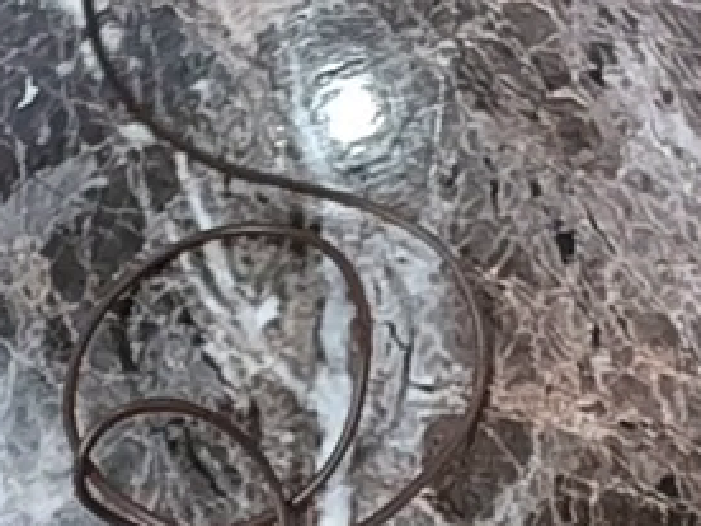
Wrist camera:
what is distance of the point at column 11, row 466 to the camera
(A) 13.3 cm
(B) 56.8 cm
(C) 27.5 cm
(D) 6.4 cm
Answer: A
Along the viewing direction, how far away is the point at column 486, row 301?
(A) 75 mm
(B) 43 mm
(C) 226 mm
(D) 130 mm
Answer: D
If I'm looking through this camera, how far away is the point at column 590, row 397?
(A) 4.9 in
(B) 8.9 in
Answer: A
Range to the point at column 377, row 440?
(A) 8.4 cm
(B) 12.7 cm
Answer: B
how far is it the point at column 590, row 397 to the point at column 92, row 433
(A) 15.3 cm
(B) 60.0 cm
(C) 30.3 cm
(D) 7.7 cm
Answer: D
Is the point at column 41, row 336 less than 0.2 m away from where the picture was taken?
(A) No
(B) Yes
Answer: B
